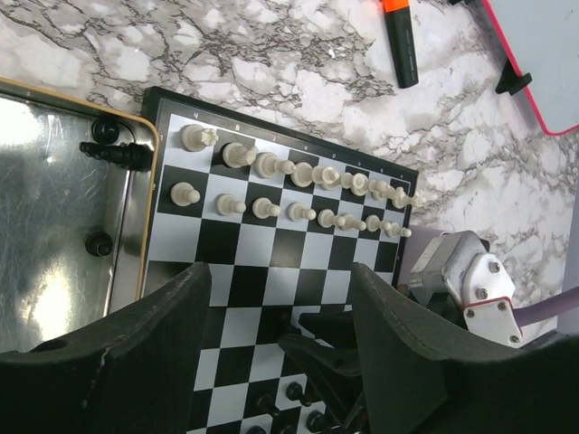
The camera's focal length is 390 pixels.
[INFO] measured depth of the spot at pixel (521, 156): 58.0 cm.
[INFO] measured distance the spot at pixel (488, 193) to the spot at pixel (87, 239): 49.6 cm.
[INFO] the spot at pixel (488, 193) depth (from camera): 53.4 cm.
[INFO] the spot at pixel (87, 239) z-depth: 24.4 cm.
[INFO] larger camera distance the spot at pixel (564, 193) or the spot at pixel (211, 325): The spot at pixel (564, 193).
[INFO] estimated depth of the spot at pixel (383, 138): 39.5 cm.
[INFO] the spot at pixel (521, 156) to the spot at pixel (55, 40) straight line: 59.9 cm.
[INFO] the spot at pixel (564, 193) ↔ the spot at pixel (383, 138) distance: 50.9 cm.
